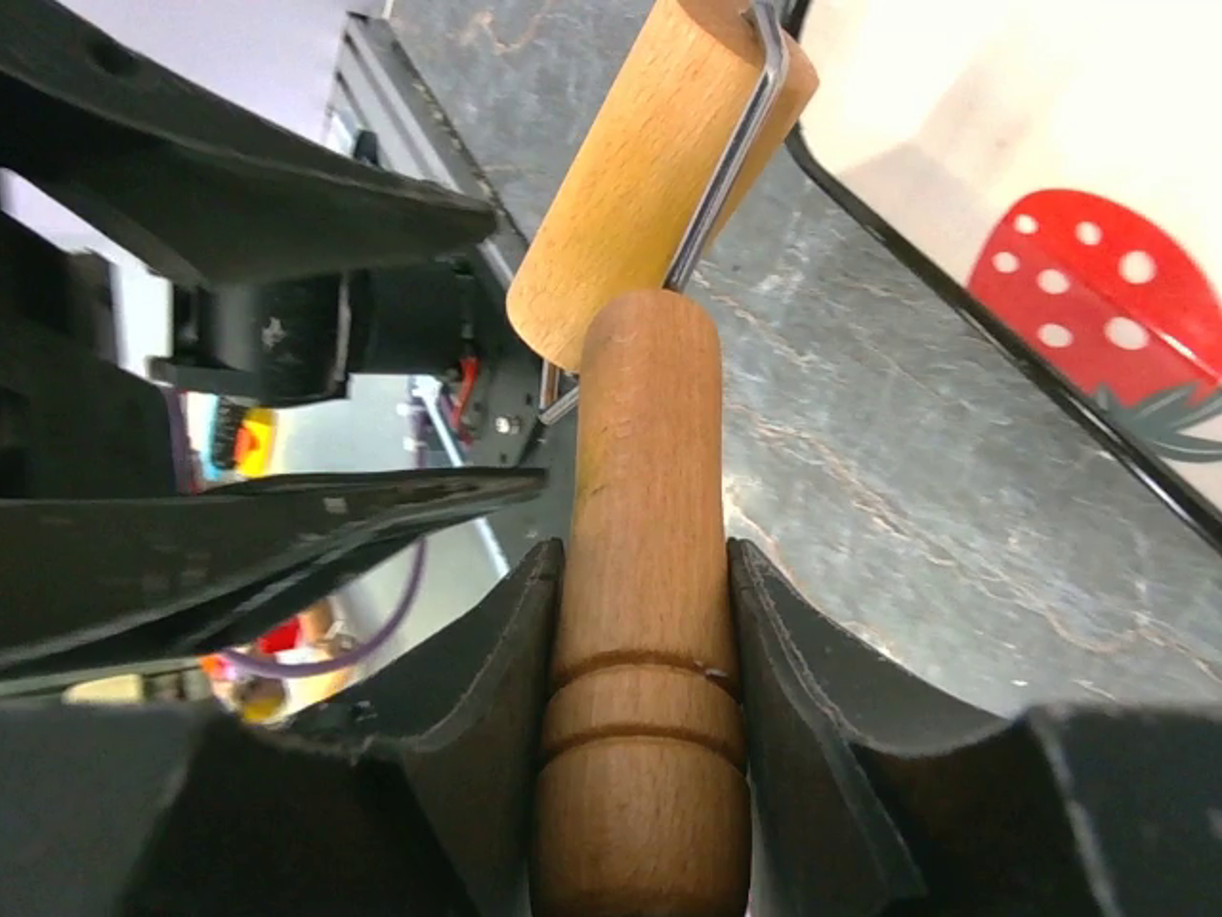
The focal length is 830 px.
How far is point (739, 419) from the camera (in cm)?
30.3
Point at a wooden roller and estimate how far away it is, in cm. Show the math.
Pixel: (604, 247)
Edges: (582, 147), (696, 206)
Apparent span = √((696 − 582)² + (206 − 147)²) = 128 px
Real span ≈ 3.1 cm
Distance from the camera = focal length × real span / apparent span = 830 × 3.1 / 128 = 20.1 cm
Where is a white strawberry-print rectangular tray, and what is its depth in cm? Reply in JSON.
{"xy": [1171, 172], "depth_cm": 18.5}
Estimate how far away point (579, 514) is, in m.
0.14
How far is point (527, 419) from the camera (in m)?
0.41
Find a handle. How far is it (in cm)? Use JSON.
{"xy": [642, 845], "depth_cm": 9.2}
